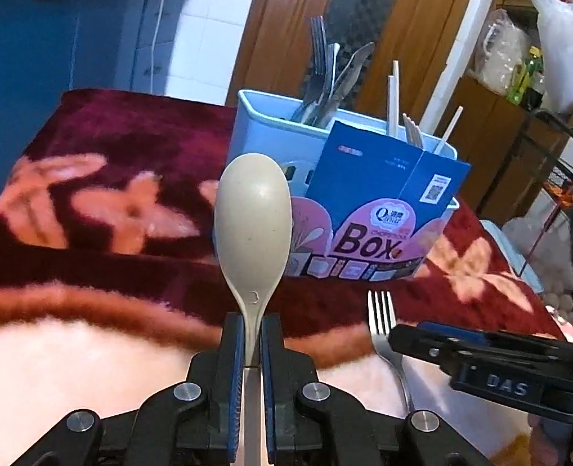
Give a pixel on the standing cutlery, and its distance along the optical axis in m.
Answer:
(330, 72), 0.215 m

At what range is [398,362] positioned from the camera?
0.21 meters

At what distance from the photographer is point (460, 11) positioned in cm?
113.8

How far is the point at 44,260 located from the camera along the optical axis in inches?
7.17

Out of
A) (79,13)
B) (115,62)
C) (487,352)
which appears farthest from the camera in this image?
(115,62)

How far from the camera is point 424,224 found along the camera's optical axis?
0.814 feet

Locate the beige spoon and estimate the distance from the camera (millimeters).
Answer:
(254, 225), 117 millimeters

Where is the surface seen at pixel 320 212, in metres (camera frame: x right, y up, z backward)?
(0.021, 0.013, -0.214)

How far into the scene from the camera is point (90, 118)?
0.34 m

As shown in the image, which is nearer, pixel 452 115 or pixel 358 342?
pixel 358 342

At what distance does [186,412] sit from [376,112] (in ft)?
5.13

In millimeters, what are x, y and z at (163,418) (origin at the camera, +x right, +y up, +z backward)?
(-25, -39, -62)

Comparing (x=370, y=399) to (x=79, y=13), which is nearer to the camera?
(x=370, y=399)

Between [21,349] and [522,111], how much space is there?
1.16 metres

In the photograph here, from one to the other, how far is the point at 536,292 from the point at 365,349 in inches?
18.80

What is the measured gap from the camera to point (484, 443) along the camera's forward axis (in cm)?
17.6

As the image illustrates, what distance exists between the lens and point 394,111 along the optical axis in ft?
0.85

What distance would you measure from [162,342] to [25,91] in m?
0.68

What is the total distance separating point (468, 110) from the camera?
3.624 feet
